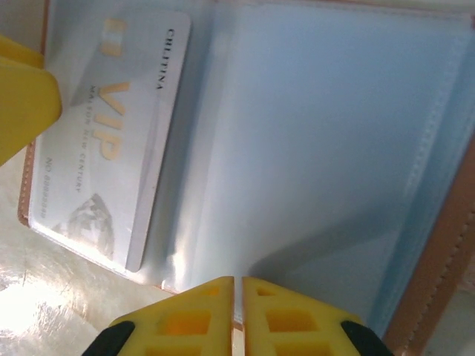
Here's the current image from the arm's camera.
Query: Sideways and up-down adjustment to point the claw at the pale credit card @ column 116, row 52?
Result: Left: 0.041 m, up: 0.069 m.
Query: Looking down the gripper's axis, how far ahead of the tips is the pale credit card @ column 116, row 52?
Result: 0.037 m.
